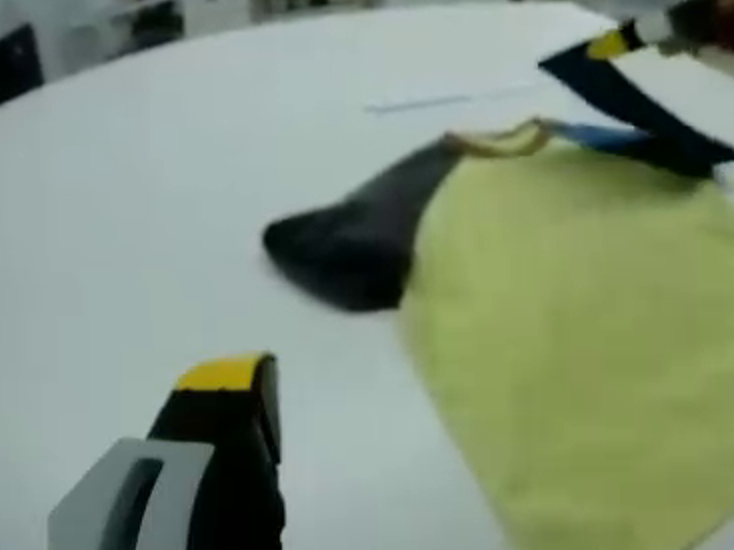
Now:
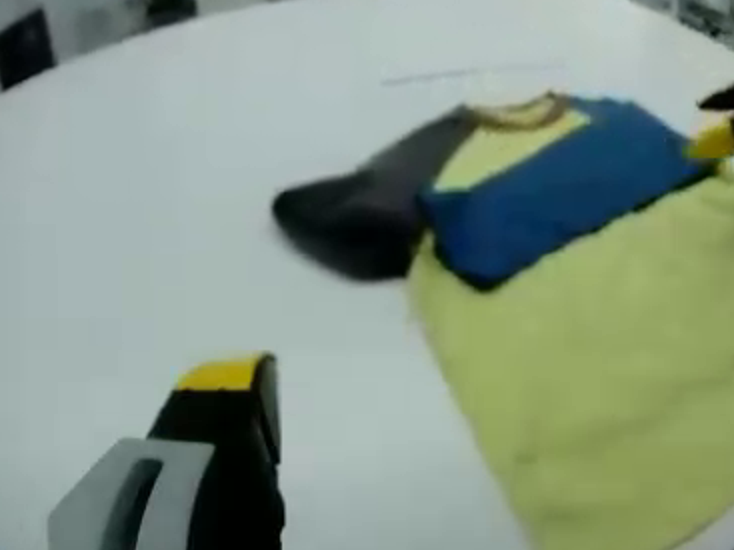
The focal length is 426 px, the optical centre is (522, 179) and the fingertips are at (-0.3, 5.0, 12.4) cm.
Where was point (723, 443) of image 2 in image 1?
[713, 460]
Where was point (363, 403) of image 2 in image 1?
[357, 432]
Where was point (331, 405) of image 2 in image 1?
[326, 434]
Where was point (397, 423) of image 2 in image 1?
[391, 451]
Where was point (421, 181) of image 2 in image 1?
[409, 210]
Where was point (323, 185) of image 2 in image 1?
[312, 215]
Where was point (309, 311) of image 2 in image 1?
[301, 341]
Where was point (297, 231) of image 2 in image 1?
[287, 262]
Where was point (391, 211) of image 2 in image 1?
[380, 240]
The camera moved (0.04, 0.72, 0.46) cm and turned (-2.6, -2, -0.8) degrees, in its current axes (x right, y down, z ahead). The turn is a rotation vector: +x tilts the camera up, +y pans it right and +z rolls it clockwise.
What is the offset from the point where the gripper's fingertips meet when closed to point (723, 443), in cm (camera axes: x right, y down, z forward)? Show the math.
In image 1: (713, 460)
Lens distortion: too large to triangulate
Depth ≈ 19.1 cm
Right of the camera ≈ 11.6 cm
Down from the camera ≈ 15.2 cm
Offset = (right, down, depth) - fingertips = (11.6, 15.2, 19.1) - (-0.3, 5.0, 12.4) = (11.9, 10.2, 6.7) cm
Would closing now pinch that exact spot? no
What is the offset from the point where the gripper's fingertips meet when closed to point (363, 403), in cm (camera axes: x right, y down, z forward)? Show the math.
In image 1: (357, 432)
Lens distortion: too large to triangulate
Depth ≈ 20.0 cm
Right of the camera ≈ -8.8 cm
Down from the camera ≈ 12.4 cm
Offset = (right, down, depth) - fingertips = (-8.8, 12.4, 20.0) - (-0.3, 5.0, 12.4) = (-8.5, 7.4, 7.6) cm
Would closing now pinch that exact spot? no
